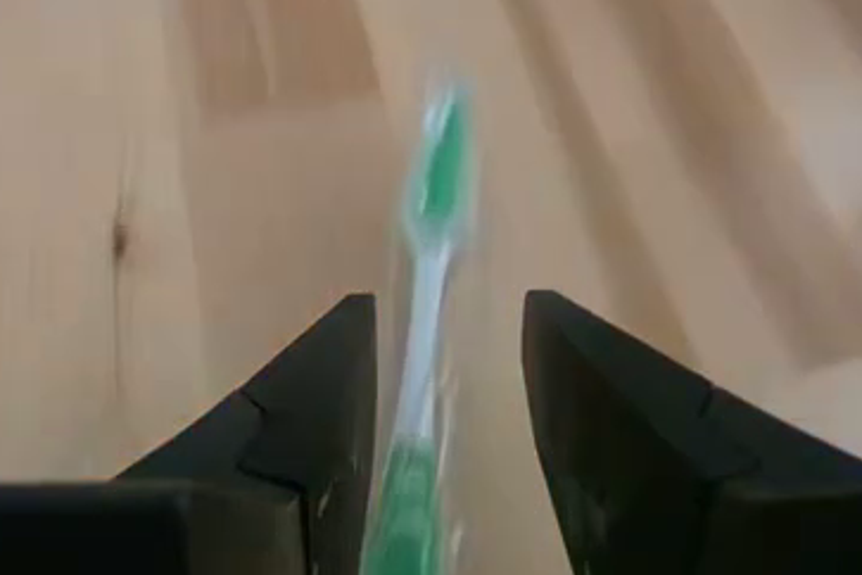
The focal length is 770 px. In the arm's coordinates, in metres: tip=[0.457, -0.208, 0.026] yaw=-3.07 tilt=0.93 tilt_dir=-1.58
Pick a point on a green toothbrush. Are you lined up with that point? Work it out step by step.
Green toothbrush: pixel (400, 564)
Spot straight below the gripper: (427, 388)
Gap right in the picture ≈ -0.005 m
Gap up in the picture ≈ -0.028 m
Picture right, in the arm's axes = (cos(yaw), sin(yaw)) = (cos(-3.07), sin(-3.07)) = (-0.997, -0.072)
Picture up, in the arm's axes = (-sin(yaw), cos(yaw)) = (0.072, -0.997)
Move = gap right × picture right + gap up × picture up = -0.005 × (-0.997, -0.072) + (-0.028) × (0.072, -0.997) = (0.003, 0.028) m
Target = tip + move = (0.457, -0.208) + (0.003, 0.028) = (0.460, -0.180) m
Length of the move = √(0.003² + 0.028²) = 0.028 m
Lined up (within 0.02 m)? 0.028 ≥ 0.02, so no
